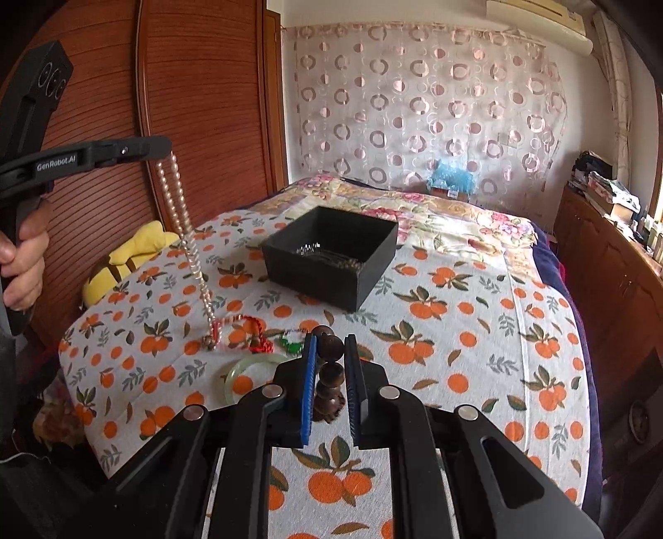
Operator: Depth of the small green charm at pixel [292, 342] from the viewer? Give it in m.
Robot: 0.246 metres
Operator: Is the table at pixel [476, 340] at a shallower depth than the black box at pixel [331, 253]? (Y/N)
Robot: Y
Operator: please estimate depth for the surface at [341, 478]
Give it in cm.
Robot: 14.3 centimetres
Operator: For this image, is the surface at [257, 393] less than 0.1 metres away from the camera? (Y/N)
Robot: Y
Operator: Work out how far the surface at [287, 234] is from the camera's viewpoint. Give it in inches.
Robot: 12.9 inches
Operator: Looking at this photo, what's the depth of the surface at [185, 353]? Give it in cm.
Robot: 23.4 centimetres
